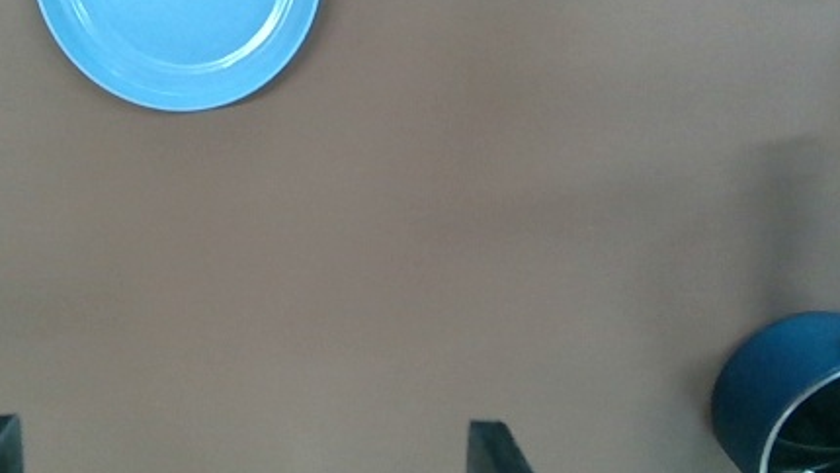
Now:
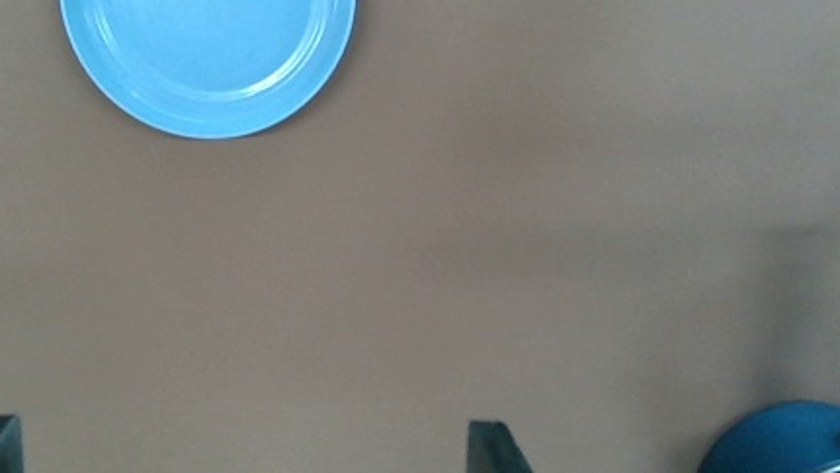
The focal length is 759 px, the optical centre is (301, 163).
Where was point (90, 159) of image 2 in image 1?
[83, 143]
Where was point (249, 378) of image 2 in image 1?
[260, 343]
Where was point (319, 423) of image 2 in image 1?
[334, 380]
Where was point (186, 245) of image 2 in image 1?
[185, 218]
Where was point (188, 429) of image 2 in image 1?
[207, 398]
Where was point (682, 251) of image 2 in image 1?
[674, 175]
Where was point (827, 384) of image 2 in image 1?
[830, 292]
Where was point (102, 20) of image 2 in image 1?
[78, 5]
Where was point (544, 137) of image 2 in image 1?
[524, 76]
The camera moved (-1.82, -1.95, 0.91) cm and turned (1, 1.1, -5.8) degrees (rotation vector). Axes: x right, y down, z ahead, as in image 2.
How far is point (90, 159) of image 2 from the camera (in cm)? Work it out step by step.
Same point in image 1: (83, 143)
Lens distortion: small
Corrected for the turn = (83, 143) rotated by (-1, -1.1, 5.8) degrees = (70, 133)
Shift in y = 133 - 159 = -26 px
Pixels from centre = 133 - 163 = -30 px
Depth = (focal length * move down - pixels from centre * move ahead) / shift = (759 * (-1.95) - (-30) * 0.91) / (-26) = (-1480.05 - (-27.3)) / (-26) = -1452.75 / (-26) = 55.9 cm
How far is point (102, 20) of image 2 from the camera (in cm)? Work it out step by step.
Same point in image 1: (78, 5)
Lens distortion: small
Corrected for the turn = (78, 5) rotated by (-1, -1.1, 5.8) degrees = (79, -5)
Shift in y = -5 - 20 = -25 px
Pixels from centre = -5 - 163 = -168 px
Depth = (focal length * move down - pixels from centre * move ahead) / shift = (759 * (-1.95) - (-168) * 0.91) / (-25) = (-1480.05 - (-152.88)) / (-25) = -1327.17 / (-25) = 53.1 cm
